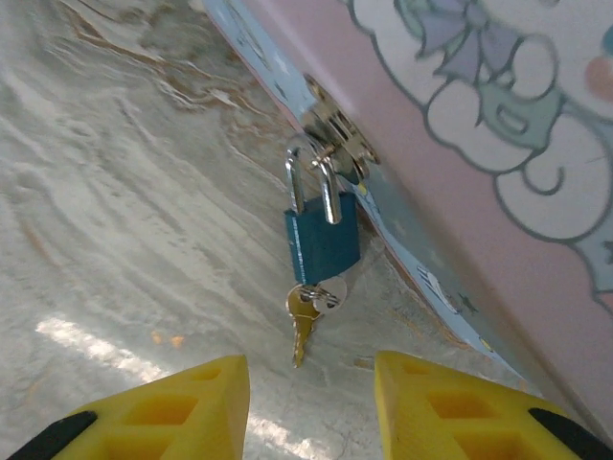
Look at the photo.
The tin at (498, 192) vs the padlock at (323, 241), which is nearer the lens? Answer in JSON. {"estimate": "tin"}
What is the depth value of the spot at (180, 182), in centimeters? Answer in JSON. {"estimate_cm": 13.7}
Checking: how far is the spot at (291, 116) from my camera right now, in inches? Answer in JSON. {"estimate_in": 5.0}
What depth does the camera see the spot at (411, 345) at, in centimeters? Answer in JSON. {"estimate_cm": 13.6}
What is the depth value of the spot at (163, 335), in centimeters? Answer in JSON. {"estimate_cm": 13.6}
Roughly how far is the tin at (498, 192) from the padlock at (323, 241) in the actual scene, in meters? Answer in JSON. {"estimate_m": 0.069}
